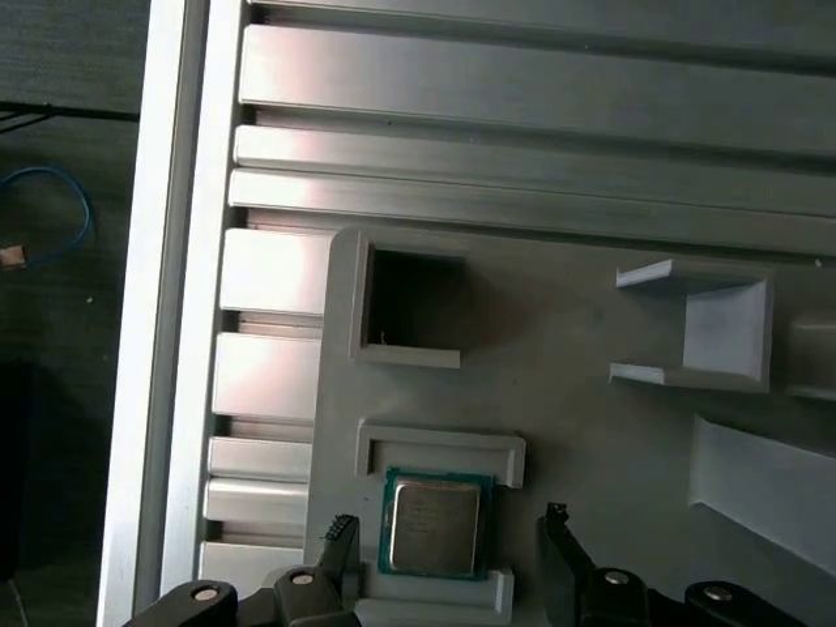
From where this photo was taken, how far away is the shallow raised cradle?
18.1 cm
will need to grip the cpu, how wide is it
3.6 cm
Could you estimate how far the slatted table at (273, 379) is from the camera?
19.6 cm
